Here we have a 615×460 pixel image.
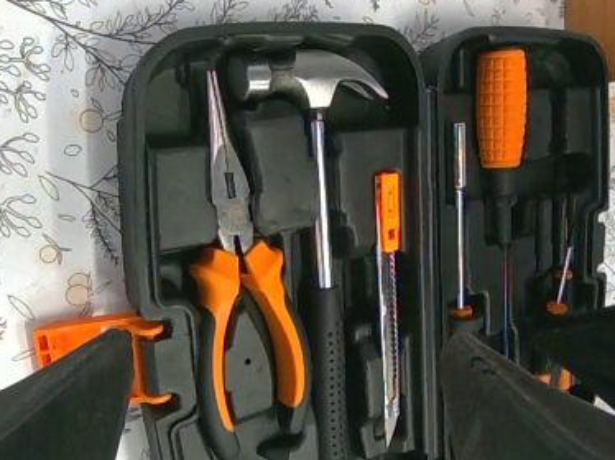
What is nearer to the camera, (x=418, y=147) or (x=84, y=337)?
(x=84, y=337)

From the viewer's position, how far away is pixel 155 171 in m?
0.233

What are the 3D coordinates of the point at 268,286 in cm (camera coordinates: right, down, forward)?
(-1.6, 2.4, 27.2)

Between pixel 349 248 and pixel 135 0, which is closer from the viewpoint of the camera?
pixel 135 0

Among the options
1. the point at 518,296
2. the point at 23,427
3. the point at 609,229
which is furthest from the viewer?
the point at 609,229

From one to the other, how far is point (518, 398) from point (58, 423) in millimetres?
73

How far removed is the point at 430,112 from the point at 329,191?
6.4cm

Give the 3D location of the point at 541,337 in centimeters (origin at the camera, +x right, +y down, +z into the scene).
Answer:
(13.3, 6.2, 36.3)

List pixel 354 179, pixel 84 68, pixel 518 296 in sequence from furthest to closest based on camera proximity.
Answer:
pixel 518 296 > pixel 354 179 > pixel 84 68

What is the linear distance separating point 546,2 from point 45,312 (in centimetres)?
33.6

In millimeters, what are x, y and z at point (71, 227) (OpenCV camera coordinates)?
(-93, -1, 250)

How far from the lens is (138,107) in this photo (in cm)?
22.7

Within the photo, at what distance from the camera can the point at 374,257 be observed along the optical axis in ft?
1.011

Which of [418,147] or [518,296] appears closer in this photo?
[418,147]

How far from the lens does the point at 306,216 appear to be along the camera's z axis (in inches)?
11.00

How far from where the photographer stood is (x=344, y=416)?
31.2 cm

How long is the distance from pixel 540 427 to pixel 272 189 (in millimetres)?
191

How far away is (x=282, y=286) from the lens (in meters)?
0.278

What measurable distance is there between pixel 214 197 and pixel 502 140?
0.551ft

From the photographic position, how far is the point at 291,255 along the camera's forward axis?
29.2 centimetres

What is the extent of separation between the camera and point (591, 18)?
0.393m

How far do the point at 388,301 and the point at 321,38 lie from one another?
12.8cm

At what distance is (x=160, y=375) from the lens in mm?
242
